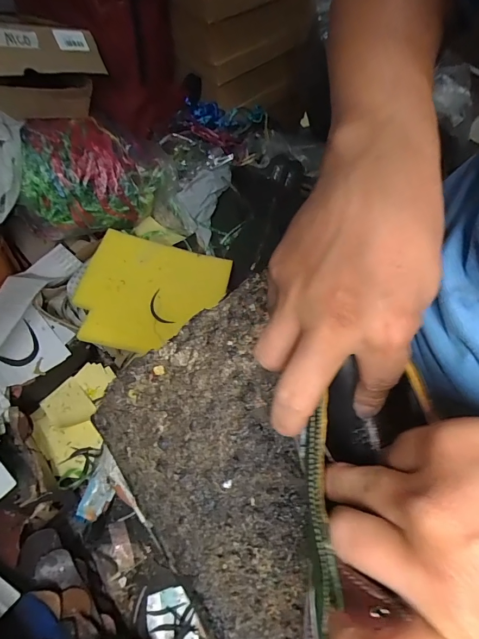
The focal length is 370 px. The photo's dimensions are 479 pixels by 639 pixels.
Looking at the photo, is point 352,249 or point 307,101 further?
point 307,101

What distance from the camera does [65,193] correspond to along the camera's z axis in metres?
0.664

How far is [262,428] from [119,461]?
0.130 metres

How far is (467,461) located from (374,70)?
197 mm

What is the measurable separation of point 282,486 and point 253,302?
0.153 meters

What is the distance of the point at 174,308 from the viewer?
708 mm

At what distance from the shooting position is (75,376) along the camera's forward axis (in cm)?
78.7

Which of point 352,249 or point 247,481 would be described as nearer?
point 352,249

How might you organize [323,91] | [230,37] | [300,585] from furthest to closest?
1. [323,91]
2. [230,37]
3. [300,585]

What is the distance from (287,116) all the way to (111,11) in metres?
0.610

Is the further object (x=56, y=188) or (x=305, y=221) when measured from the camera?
(x=56, y=188)

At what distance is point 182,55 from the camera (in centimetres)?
77.0

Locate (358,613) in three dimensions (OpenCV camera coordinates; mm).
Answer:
(50, 124, 155)

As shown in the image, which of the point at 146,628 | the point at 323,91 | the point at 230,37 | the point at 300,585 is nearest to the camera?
the point at 300,585

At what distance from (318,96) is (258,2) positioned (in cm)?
39.7

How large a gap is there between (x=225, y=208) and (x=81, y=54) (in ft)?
1.347

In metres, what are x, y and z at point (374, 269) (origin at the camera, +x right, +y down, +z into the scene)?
(0.063, -0.023, 0.170)

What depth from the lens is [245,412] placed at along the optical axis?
0.311 meters

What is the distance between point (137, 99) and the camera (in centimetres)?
76.3

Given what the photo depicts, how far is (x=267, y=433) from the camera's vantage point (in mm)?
301

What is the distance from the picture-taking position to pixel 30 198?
649 millimetres

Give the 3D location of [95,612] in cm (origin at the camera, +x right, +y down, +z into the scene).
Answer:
(-22.3, 45.3, 56.9)

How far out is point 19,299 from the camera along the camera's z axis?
690mm
